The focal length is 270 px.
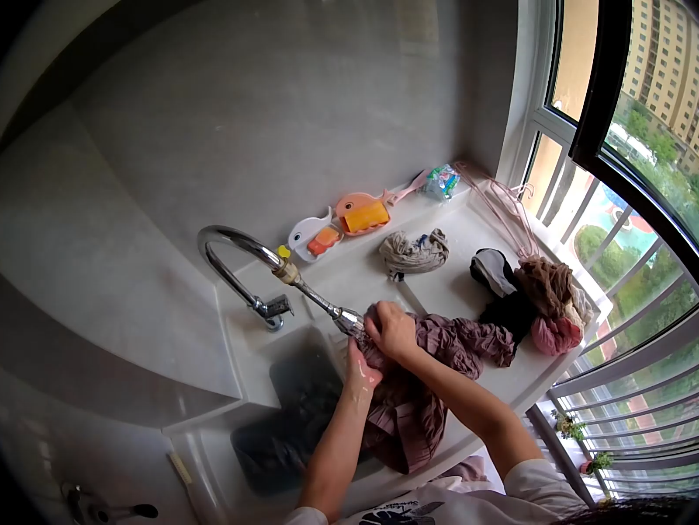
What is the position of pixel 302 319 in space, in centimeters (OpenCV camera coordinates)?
(-12.4, 14.8, 68.6)

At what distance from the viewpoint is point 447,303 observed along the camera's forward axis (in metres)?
0.60

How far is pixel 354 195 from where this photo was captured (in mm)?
693

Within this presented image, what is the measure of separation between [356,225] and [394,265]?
0.451 ft

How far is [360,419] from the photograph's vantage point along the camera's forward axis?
44.2 centimetres

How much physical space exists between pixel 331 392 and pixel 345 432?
238mm

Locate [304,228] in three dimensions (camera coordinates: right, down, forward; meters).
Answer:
(-0.113, -0.084, 0.667)

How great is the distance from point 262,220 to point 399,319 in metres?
0.40

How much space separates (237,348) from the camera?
61.6 cm

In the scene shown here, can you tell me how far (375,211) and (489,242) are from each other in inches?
13.02

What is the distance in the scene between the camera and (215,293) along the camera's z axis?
27.16 inches

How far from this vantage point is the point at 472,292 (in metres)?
0.59

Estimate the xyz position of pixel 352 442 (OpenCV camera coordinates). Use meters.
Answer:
(0.001, 0.325, 0.408)

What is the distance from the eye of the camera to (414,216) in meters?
0.71

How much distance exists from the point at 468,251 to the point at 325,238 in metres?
0.38

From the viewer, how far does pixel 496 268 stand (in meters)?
0.55

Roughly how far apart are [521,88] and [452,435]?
0.85m

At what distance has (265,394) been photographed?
59.3cm
